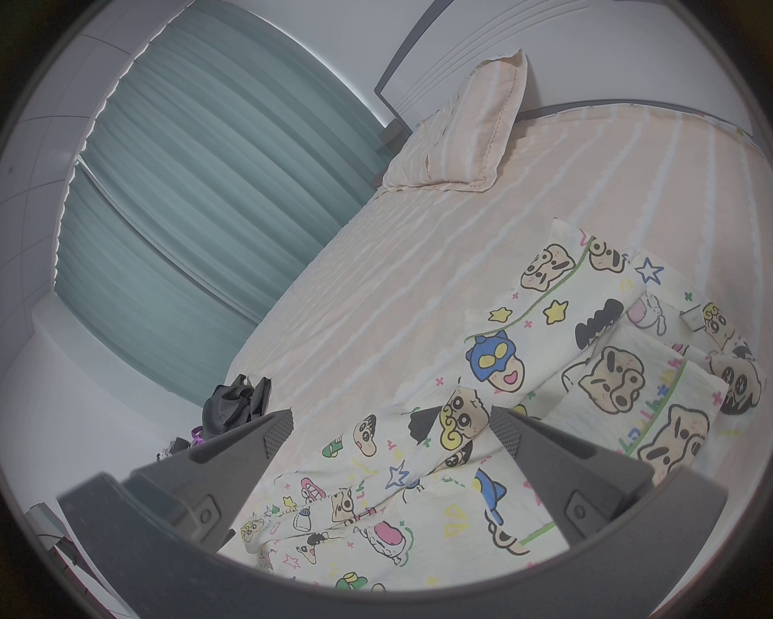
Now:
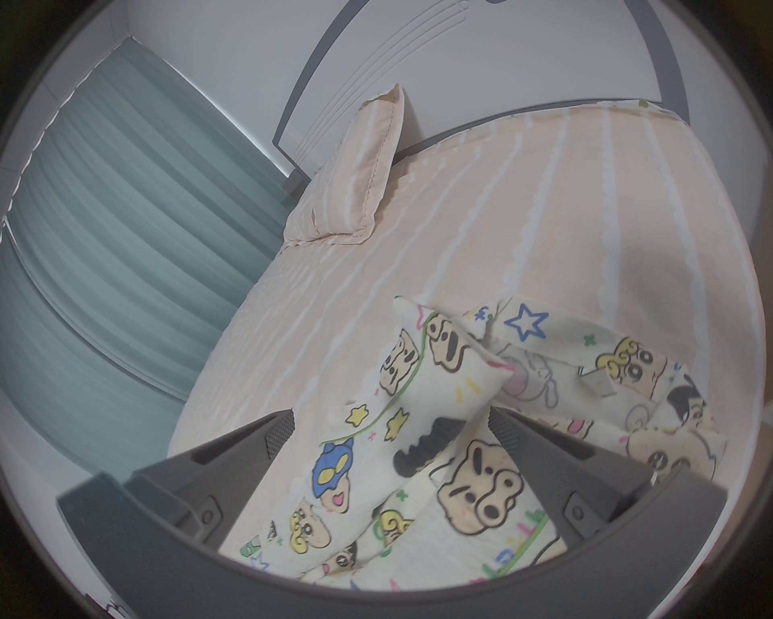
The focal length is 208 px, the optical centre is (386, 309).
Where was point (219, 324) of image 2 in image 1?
[303, 258]
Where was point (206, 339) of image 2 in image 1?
[288, 270]
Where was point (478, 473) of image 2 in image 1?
[611, 370]
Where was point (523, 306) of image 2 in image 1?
[647, 259]
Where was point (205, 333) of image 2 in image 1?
[288, 266]
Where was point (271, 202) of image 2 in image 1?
[366, 149]
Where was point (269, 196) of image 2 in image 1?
[365, 143]
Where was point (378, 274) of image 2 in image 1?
[507, 218]
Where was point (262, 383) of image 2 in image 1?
[366, 303]
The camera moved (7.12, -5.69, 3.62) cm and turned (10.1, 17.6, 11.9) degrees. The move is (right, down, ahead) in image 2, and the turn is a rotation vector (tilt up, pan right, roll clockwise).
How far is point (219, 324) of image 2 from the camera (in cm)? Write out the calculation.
In image 1: (303, 258)
Lens distortion: too large to triangulate
Estimated depth ≈ 118.3 cm
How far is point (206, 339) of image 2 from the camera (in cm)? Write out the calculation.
In image 1: (288, 270)
Lens distortion: too large to triangulate
Estimated depth ≈ 114.7 cm
